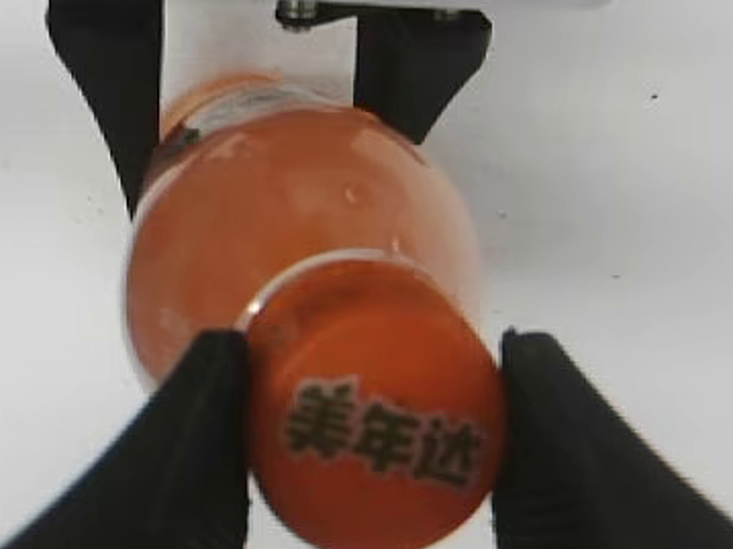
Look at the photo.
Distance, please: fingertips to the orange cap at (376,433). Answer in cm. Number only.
1.7

